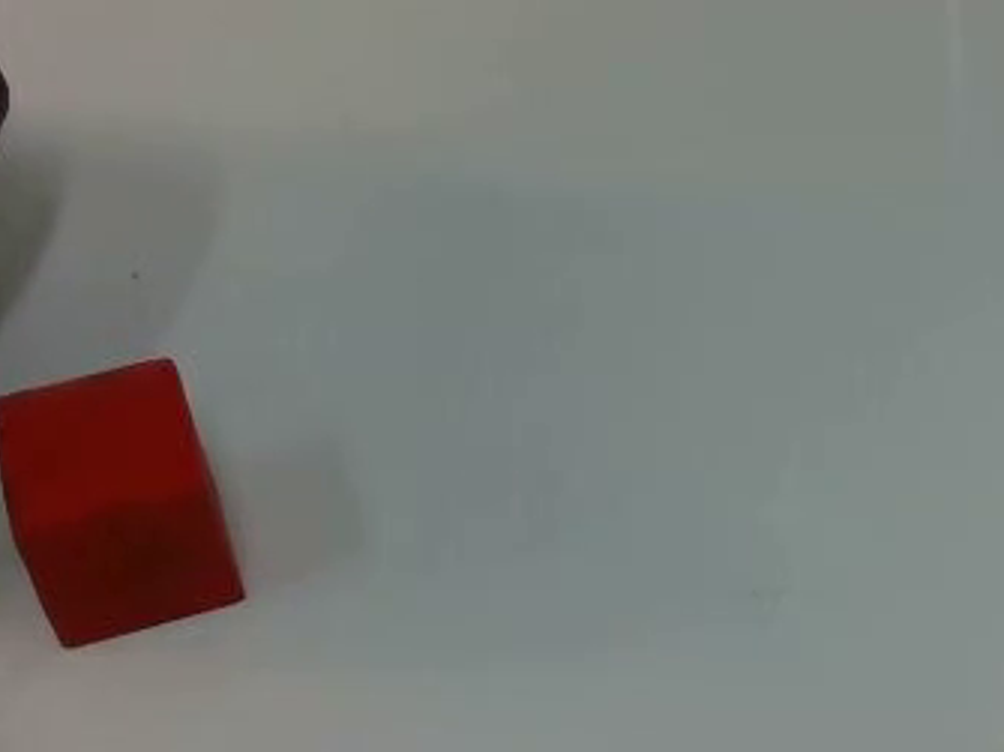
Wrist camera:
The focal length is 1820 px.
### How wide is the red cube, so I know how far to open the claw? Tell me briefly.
My estimate is 5.0 centimeters.

